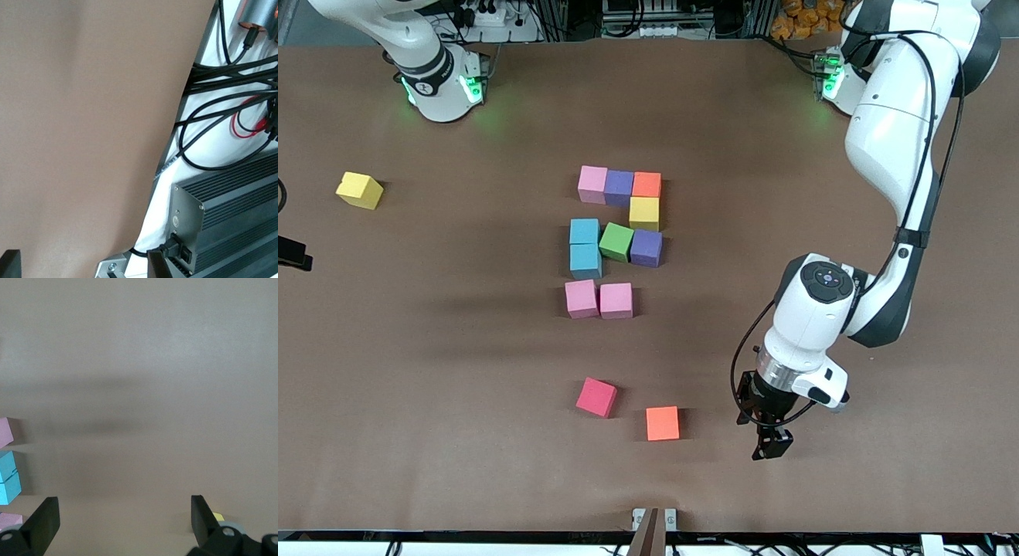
- Estimate the distance from the camera to the spot at pixel (222, 27). Roughly is fine. Reply in plain English.
- Its depth is about 350 mm.
- From this vantage point, how far off is the spot at pixel (132, 5)? Roughly is fine. Reply in plain English.
- That's 270 mm.
- Under 640 mm from the camera, the spot at pixel (73, 218)?
- Yes.
- What distance is the black box at (240, 218) from the camera at? Roughly is fine. Reply in plain English.
- Roughly 420 mm.
- How far away does the spot at pixel (8, 48) sit from the point where this was shot? Roughly is fine. Reply in plain English.
- Depth: 222 mm.
- In three-dimensional space, how far apart are the spot at pixel (9, 206) and the black box at (240, 218)? Roughly is fine. Reply in plain English.
- Somewhere around 305 mm.
